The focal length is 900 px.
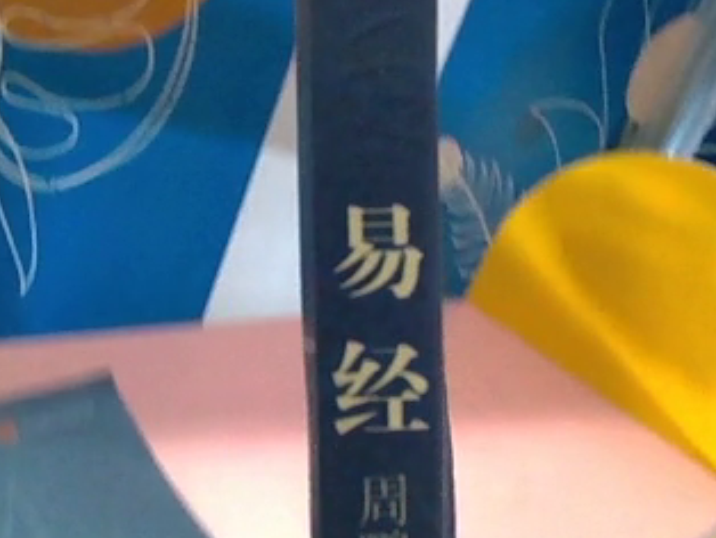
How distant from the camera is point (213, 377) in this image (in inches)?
13.95

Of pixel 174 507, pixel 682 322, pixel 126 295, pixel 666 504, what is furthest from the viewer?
pixel 126 295

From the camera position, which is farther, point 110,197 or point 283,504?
point 110,197

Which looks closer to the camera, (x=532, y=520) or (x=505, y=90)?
(x=532, y=520)

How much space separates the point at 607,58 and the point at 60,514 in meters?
0.646

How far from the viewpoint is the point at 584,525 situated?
36.2 cm

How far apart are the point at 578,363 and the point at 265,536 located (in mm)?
275

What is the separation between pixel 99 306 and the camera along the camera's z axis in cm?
60.4

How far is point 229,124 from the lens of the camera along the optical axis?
58.8 centimetres

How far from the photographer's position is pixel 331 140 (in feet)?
0.190

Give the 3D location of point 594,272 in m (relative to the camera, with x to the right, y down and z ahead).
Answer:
(0.131, 0.002, 0.497)

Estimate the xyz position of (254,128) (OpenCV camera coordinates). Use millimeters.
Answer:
(-68, -92, 601)

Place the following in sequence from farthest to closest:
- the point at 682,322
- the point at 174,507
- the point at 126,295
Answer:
the point at 126,295
the point at 682,322
the point at 174,507

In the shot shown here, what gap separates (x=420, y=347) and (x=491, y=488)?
1.050ft

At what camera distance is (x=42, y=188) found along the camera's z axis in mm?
540

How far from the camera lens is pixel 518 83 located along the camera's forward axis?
712 mm

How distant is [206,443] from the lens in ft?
1.026

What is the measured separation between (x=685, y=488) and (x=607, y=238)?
140 millimetres

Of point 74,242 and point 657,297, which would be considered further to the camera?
point 74,242

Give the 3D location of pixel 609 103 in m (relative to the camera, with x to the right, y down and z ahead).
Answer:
(0.220, -0.144, 0.786)

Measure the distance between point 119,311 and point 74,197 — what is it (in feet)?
0.311

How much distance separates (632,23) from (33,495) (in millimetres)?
658

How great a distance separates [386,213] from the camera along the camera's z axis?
0.057m
